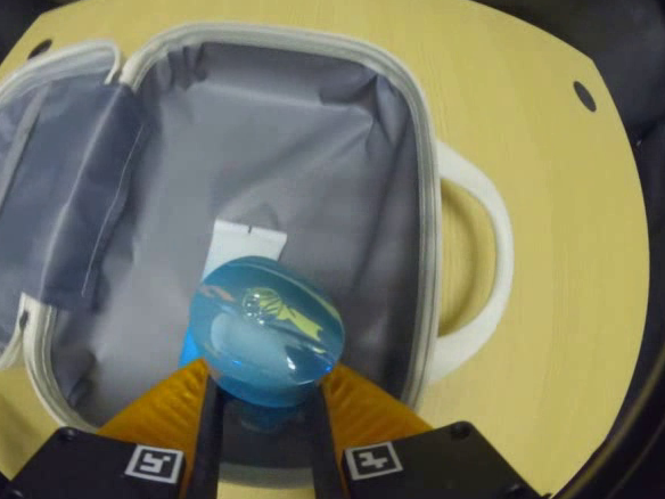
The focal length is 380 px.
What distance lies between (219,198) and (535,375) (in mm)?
323

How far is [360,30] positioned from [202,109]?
0.23m

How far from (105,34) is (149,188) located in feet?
0.96

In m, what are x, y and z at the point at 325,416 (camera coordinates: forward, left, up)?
(0.102, 0.000, -0.056)

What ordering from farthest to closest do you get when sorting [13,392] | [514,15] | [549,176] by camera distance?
[514,15], [549,176], [13,392]

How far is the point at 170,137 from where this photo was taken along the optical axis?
26.9 centimetres

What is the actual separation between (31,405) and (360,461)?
0.34 metres

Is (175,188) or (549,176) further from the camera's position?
(549,176)

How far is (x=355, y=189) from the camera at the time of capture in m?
0.28

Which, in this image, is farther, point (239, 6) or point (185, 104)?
point (239, 6)

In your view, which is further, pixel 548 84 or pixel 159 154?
pixel 548 84

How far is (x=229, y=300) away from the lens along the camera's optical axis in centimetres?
10.1

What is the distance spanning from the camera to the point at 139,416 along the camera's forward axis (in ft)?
0.29

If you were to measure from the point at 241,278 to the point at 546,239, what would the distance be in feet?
1.03

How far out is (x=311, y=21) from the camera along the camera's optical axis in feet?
1.15

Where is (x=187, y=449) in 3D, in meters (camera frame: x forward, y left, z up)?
(0.078, 0.033, -0.059)

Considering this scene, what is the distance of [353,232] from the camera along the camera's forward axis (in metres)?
0.27

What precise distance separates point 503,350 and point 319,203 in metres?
0.21

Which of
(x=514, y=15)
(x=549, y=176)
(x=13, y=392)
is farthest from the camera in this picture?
(x=514, y=15)

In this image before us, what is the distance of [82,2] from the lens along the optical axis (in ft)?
1.13

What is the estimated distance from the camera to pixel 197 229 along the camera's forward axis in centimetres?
26.3

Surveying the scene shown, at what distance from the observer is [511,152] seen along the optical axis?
0.34 m

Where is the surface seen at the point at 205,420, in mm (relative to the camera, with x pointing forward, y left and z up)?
(93, 34, -57)
